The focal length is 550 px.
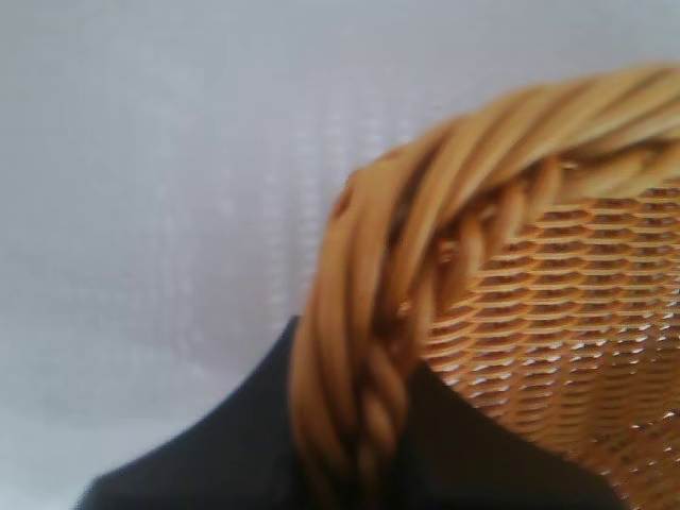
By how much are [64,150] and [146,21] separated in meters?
0.043

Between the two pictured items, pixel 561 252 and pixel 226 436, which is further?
pixel 561 252

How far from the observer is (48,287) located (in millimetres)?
168

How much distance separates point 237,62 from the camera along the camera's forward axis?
0.167m

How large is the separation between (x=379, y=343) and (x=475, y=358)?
4.34 inches

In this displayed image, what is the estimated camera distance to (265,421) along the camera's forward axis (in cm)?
7.6

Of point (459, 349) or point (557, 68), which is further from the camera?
point (557, 68)

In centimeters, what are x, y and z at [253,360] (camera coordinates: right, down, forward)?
(-3.4, 4.4, 20.3)

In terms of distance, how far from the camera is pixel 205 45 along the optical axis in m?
0.162

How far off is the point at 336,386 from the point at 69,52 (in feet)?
0.413

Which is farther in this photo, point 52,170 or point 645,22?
point 645,22

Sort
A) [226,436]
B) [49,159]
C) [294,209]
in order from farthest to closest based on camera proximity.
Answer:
[294,209] > [49,159] > [226,436]

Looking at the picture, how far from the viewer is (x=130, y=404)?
19.1 centimetres

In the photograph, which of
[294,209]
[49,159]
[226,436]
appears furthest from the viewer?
[294,209]

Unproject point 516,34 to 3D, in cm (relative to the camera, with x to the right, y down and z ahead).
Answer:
(6.1, -7.4, 19.8)

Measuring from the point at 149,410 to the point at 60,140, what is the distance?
97 millimetres

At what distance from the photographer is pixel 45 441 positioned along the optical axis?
18.5 centimetres

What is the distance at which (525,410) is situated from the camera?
19.7cm

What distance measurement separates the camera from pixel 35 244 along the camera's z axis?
16.3 centimetres

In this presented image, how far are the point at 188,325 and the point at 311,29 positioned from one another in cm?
10.6

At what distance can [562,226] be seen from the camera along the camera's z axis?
172 mm

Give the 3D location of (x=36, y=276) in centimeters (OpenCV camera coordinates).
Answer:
(-9.3, 1.1, 16.6)

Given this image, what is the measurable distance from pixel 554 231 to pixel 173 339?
0.130 meters
